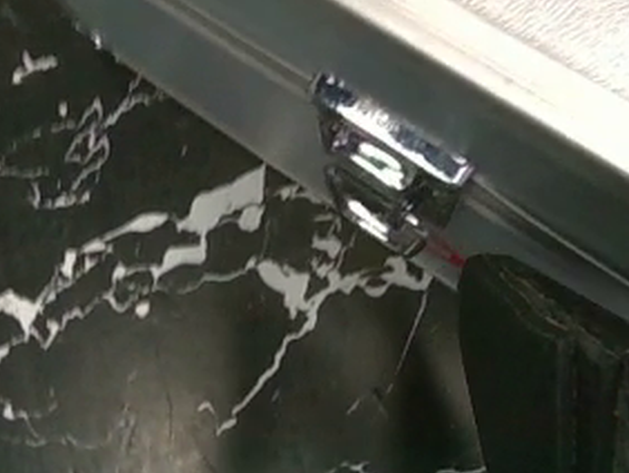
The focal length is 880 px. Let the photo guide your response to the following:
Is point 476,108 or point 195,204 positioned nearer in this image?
point 476,108

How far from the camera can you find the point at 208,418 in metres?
0.261

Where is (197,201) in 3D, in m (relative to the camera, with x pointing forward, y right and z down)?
(0.273, -0.037, -0.011)

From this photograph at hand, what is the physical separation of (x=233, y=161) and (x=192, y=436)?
8.4cm

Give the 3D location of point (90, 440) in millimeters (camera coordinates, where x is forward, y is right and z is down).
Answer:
(263, -67, 61)

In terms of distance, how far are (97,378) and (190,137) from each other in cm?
8.0

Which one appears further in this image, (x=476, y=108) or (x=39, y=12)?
(x=39, y=12)

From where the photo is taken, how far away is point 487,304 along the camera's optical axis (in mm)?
135

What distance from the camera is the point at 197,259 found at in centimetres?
26.9

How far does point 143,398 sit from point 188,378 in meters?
0.015

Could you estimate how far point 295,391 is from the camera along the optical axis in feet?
0.852

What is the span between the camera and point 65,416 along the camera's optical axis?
26.5 cm

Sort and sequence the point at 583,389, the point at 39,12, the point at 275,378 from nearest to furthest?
the point at 583,389 → the point at 275,378 → the point at 39,12

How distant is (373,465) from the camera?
254mm

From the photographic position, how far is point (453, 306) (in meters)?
0.260

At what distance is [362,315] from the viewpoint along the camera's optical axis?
262 millimetres

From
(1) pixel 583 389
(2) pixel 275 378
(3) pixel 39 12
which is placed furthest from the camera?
(3) pixel 39 12

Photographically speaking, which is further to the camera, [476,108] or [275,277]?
[275,277]

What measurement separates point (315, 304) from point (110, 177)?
7.7cm

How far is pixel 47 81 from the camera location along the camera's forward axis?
0.937 feet

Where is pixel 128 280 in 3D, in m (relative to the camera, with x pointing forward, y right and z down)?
(0.270, -0.058, 0.013)

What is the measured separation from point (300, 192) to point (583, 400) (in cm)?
17.4

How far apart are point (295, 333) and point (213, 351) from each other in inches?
1.00
